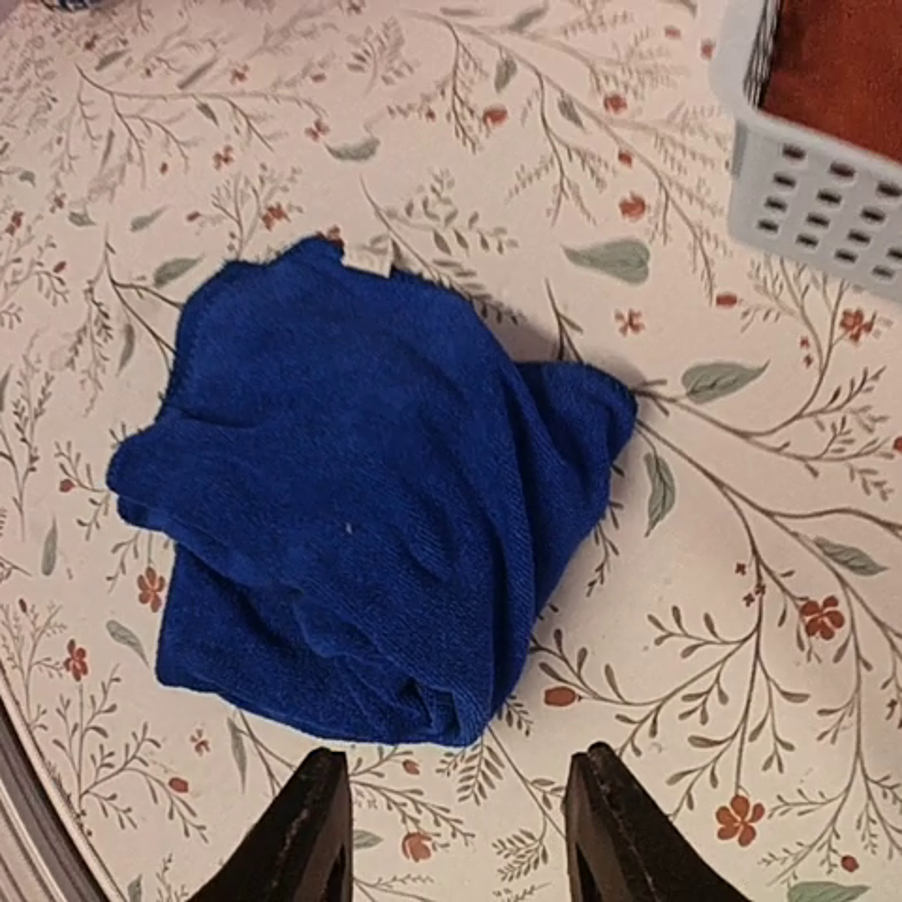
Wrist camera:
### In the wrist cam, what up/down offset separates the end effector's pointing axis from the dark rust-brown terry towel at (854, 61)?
up by 138 millimetres

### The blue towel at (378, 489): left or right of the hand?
left

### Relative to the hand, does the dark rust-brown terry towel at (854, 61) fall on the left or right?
right

